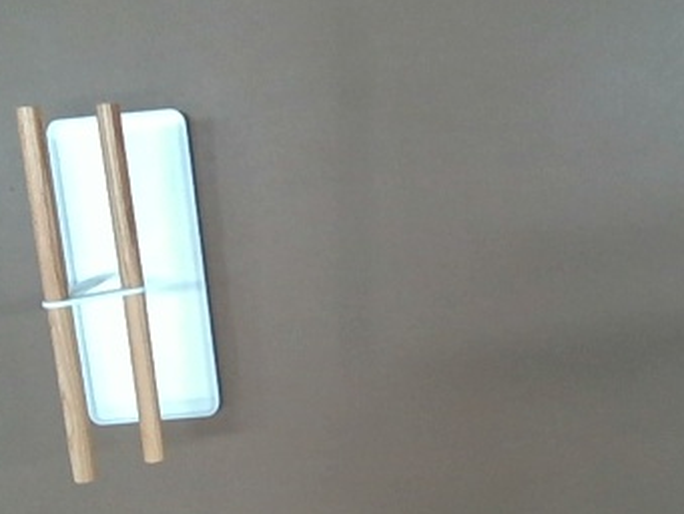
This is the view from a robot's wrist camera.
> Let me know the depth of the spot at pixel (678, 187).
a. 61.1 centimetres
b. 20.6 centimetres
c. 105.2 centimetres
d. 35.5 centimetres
a
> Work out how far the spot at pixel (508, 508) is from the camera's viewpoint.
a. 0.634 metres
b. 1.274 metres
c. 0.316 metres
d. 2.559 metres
a
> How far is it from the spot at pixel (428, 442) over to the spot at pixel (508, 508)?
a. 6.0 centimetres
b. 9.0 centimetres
b
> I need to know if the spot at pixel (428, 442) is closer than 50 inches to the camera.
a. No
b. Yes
b
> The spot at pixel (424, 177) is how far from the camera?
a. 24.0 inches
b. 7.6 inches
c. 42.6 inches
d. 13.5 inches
a
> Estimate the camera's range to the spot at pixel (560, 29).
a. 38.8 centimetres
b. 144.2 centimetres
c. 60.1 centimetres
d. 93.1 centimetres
c
